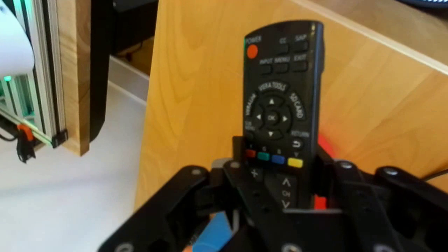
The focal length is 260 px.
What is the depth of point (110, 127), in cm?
110.4
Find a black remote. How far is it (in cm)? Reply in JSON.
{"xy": [284, 46], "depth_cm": 13.4}
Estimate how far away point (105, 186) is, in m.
0.935
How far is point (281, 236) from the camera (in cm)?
7.3
